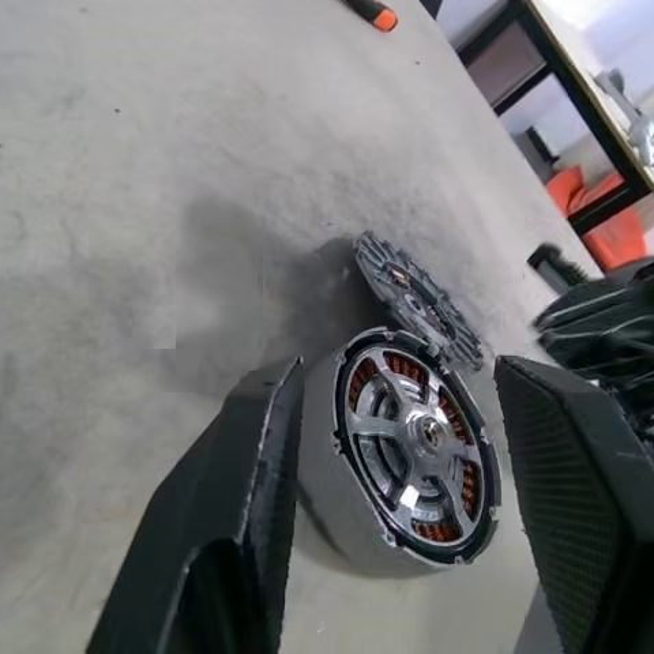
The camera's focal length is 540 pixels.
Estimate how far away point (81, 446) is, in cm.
12.3
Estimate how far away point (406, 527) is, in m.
0.15
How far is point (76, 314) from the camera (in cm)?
13.8
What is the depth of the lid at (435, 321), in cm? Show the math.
True size ≈ 8.2 cm
Endpoints: (355, 241), (481, 367)
Apparent size = √((481 − 355)² + (367 − 241)²) = 178 px
Depth = focal length × true size ÷ apparent size = 540 × 8.2 ÷ 178 = 24.9 cm
